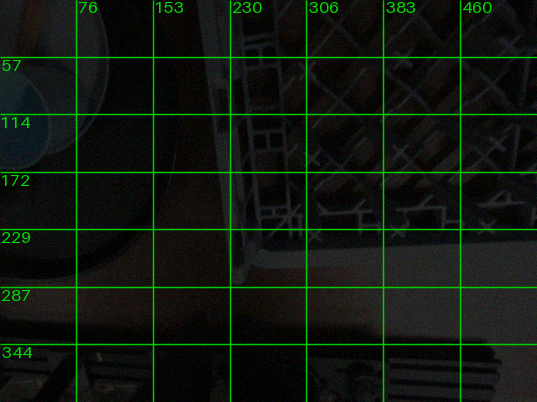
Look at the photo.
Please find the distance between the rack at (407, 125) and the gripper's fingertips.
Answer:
The gap between the jaw tips and the rack at (407, 125) is about 27.4 centimetres.
